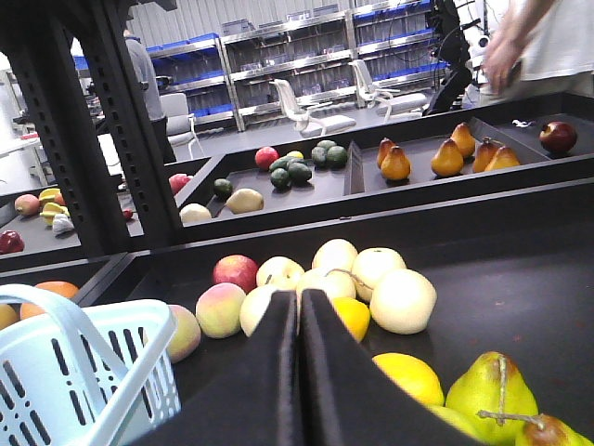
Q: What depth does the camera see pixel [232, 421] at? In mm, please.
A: ~63 mm
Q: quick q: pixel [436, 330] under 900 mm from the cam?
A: Yes
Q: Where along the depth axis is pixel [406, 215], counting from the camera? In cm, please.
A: ~79.3 cm
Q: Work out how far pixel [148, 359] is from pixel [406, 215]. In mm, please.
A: ~527 mm
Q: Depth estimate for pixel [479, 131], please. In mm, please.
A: ~1403 mm
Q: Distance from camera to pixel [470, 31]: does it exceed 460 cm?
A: No
